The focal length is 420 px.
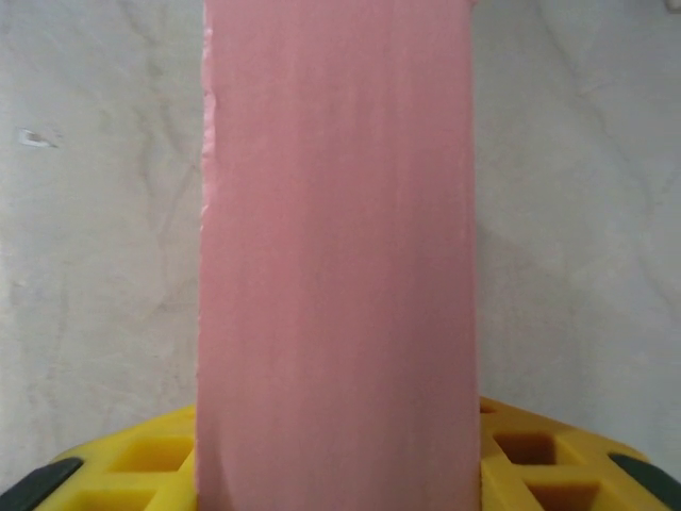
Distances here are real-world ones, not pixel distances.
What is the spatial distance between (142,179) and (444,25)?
0.124 meters

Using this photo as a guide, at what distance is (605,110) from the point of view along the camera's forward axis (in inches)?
8.09

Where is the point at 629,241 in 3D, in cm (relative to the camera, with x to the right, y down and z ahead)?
(14.5, -0.8, 20.4)

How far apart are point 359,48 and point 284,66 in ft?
0.037

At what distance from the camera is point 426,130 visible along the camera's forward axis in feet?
0.200

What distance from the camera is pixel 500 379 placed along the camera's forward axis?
18.1 centimetres

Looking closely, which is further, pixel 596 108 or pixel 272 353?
pixel 596 108

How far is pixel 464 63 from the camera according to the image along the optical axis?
6.2cm

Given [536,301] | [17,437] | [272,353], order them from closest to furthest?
[272,353], [17,437], [536,301]

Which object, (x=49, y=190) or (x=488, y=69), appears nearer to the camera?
(x=49, y=190)

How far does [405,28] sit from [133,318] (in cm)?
13.1

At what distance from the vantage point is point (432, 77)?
0.202ft

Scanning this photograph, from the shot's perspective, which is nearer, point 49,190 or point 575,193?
point 49,190

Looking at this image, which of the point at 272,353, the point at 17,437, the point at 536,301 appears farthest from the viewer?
the point at 536,301

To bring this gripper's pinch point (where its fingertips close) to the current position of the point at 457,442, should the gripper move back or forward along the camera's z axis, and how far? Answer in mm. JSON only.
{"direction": "back", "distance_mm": 34}

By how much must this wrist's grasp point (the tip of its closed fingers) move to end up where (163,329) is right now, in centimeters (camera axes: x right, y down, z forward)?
(-6.3, -0.9, 5.7)

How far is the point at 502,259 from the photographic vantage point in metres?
0.185

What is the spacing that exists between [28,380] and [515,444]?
0.150 m

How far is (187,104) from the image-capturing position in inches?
6.16

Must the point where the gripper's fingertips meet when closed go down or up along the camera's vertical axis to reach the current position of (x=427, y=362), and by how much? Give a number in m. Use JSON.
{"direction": "up", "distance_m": 0.020}

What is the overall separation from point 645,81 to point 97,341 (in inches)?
10.96

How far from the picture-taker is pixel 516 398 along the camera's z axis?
18.3 cm

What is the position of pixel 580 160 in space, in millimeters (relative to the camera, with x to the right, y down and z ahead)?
(118, -47, 200)

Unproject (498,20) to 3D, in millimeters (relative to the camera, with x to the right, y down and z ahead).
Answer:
(76, -110, 193)

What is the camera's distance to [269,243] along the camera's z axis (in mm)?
58

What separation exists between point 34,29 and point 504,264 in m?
0.203

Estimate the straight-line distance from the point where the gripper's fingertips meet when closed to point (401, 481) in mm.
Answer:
36
